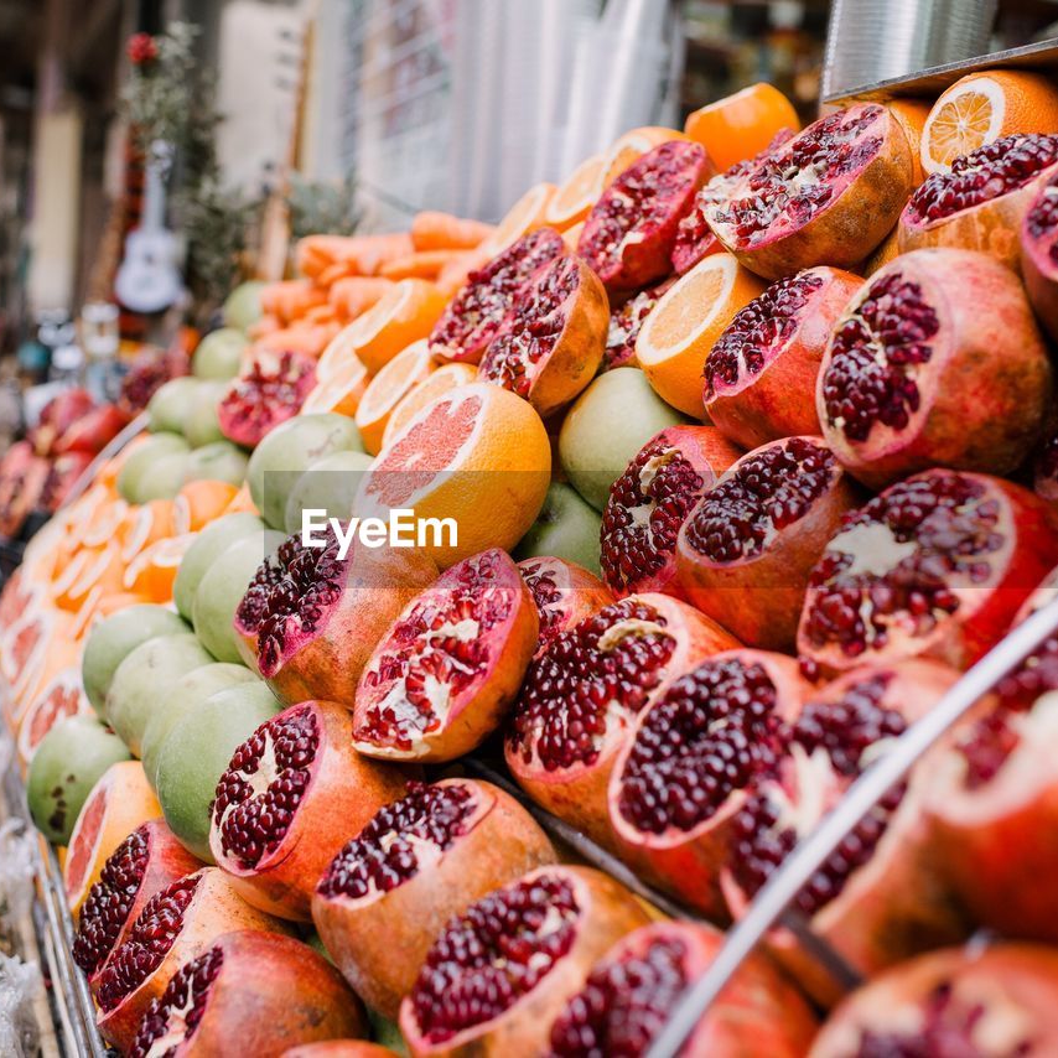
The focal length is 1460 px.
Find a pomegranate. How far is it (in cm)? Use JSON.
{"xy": [876, 854], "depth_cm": 40.6}
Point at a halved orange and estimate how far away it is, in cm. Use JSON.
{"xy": [693, 328], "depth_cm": 64.6}
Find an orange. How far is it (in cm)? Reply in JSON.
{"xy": [463, 471], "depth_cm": 64.0}
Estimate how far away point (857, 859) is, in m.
0.41
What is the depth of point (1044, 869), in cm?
36.9
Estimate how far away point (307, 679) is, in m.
0.64
